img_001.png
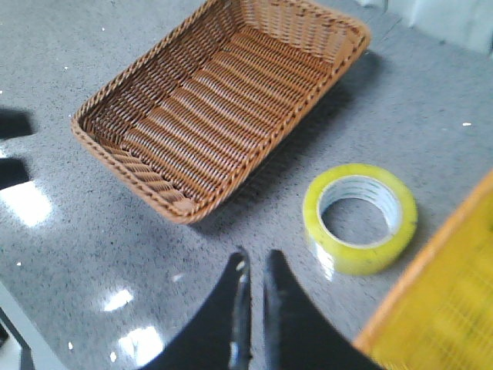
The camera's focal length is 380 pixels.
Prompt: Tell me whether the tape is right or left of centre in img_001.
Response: Right.

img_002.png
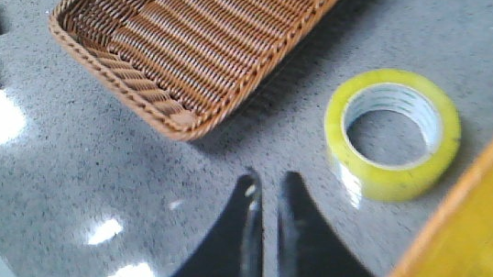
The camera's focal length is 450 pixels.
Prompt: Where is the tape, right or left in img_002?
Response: Right.

